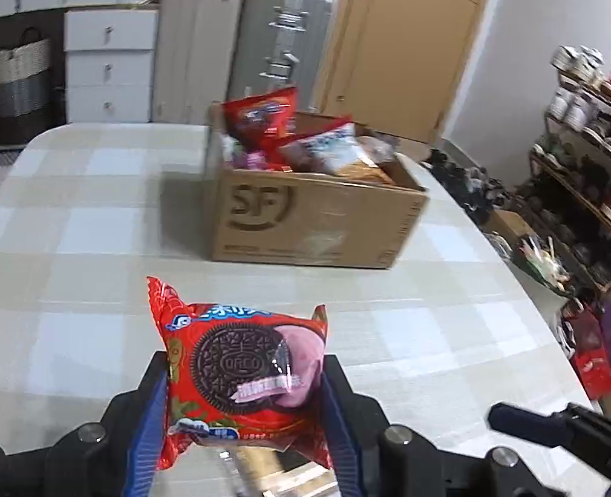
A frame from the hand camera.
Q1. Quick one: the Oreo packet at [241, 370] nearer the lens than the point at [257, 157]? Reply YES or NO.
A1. YES

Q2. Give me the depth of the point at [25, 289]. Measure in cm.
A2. roughly 29.5 centimeters

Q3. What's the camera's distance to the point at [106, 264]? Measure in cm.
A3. roughly 35.4 centimeters

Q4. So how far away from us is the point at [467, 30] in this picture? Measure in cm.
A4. roughly 235.4 centimeters

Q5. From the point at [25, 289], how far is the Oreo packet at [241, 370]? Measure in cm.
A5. roughly 32.1 centimeters

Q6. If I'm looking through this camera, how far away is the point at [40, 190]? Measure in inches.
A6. roughly 16.5 inches

